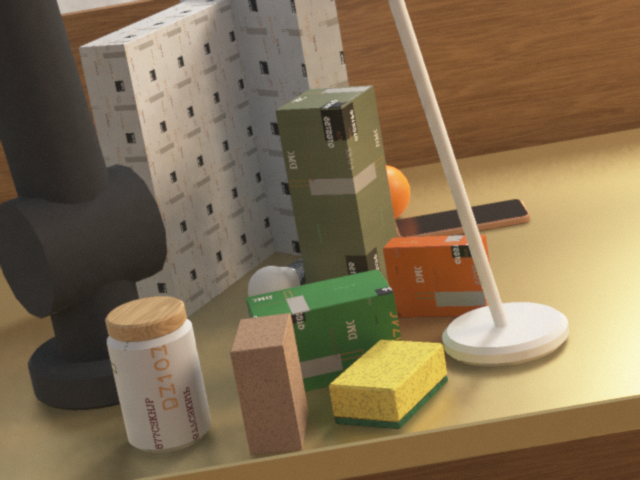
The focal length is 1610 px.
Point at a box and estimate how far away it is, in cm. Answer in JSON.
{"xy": [433, 276], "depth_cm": 148.9}
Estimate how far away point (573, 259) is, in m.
1.589
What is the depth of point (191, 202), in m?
1.619
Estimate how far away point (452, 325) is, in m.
1.428
